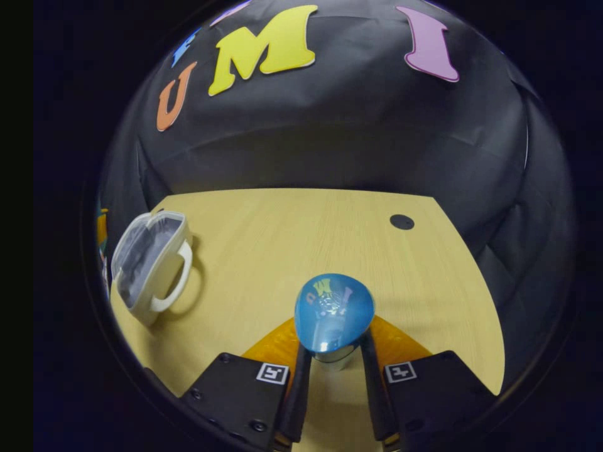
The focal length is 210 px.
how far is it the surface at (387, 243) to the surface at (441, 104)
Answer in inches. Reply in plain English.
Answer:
Measured in 3D, the distance from the surface at (387, 243) to the surface at (441, 104) is 17.8 inches.
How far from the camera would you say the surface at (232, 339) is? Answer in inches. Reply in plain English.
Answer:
The distance from the camera to the surface at (232, 339) is 8.7 inches.
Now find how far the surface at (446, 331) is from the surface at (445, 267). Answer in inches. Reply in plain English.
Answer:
Measured in 3D, the distance from the surface at (445, 267) to the surface at (446, 331) is 5.5 inches.
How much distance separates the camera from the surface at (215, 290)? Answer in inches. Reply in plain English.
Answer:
Along the camera's viewing axis, the surface at (215, 290) is 11.6 inches out.
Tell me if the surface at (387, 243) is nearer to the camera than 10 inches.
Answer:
No
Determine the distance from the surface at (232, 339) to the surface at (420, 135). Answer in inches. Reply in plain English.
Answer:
From the surface at (232, 339) to the surface at (420, 135) it is 25.0 inches.
